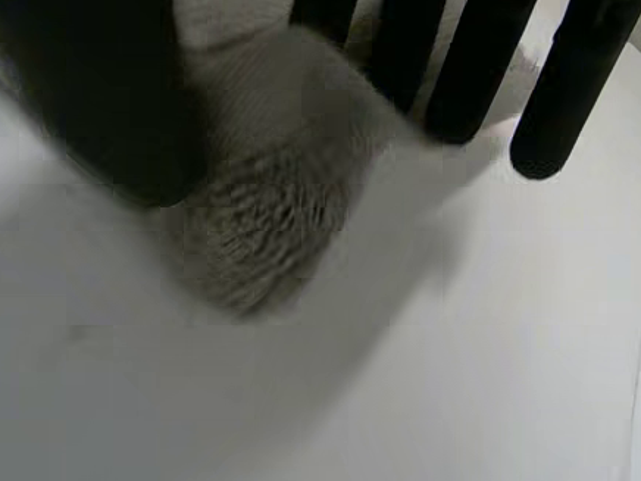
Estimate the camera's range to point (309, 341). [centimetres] 14.3
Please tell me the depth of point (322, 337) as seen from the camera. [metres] 0.146
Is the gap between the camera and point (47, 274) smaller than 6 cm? no
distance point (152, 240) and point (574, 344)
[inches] 5.8
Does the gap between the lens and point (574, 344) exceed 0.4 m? no
